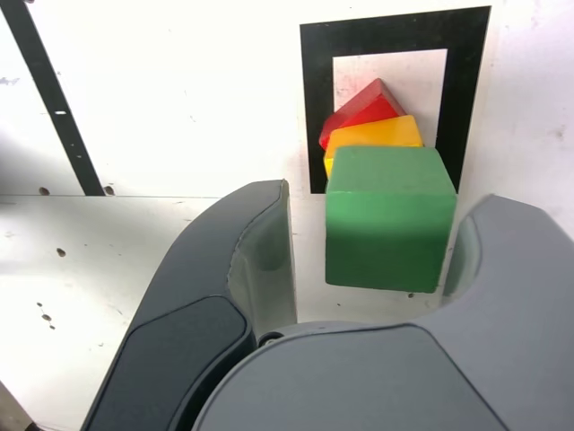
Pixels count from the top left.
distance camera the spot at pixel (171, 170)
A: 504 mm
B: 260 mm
B
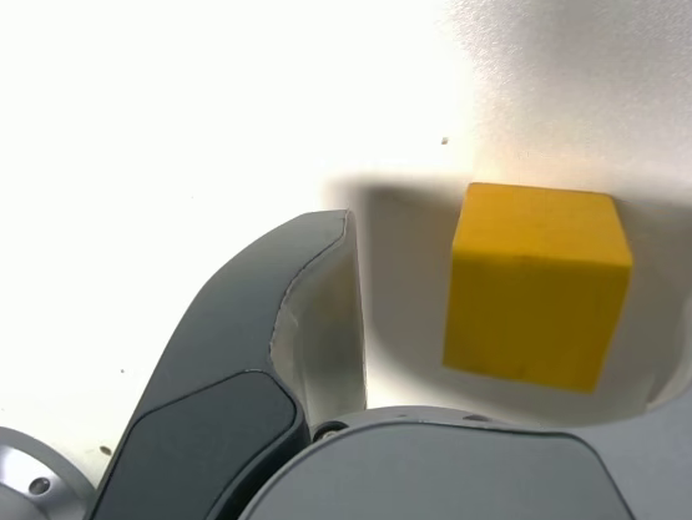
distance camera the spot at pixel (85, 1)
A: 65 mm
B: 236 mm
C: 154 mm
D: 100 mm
C
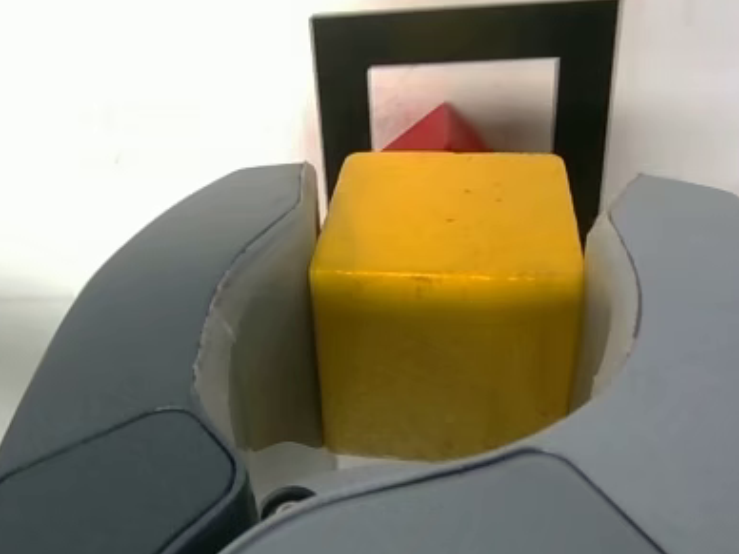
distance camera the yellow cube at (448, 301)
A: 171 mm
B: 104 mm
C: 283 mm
B
